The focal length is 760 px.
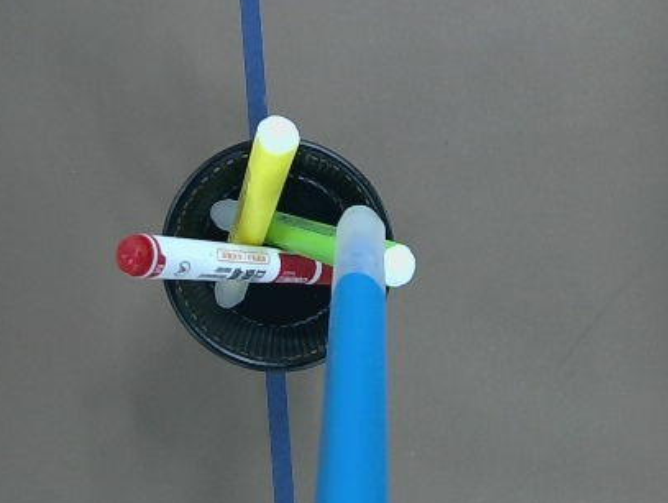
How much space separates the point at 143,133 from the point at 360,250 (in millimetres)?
198

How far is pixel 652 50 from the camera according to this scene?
0.394 meters

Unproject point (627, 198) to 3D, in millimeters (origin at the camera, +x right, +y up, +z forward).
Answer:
(149, 27, 395)

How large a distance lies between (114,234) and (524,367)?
0.717ft

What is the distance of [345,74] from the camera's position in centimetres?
38.5

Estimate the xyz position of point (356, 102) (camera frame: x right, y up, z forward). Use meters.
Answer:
(0.012, 0.076, 0.385)

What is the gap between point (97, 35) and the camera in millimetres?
376

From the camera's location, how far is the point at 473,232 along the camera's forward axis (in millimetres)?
391

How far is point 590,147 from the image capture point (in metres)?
0.393

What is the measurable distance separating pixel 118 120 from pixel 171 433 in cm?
16.1

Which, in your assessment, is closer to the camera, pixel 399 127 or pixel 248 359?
pixel 248 359

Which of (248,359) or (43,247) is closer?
(248,359)

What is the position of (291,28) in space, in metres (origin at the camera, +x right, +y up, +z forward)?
(-0.022, 0.114, 0.382)

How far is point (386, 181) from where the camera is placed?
1.272 ft

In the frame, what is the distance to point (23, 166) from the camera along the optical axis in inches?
14.77

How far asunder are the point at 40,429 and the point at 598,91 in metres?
0.332

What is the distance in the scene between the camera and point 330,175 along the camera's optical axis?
31.6 centimetres

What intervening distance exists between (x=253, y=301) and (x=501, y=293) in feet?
0.412

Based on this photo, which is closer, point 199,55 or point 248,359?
point 248,359

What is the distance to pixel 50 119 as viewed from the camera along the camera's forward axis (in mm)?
375

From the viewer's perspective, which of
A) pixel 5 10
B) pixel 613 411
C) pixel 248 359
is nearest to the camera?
pixel 248 359

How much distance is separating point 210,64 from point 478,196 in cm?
15.2

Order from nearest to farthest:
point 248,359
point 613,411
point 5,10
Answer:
point 248,359 → point 5,10 → point 613,411
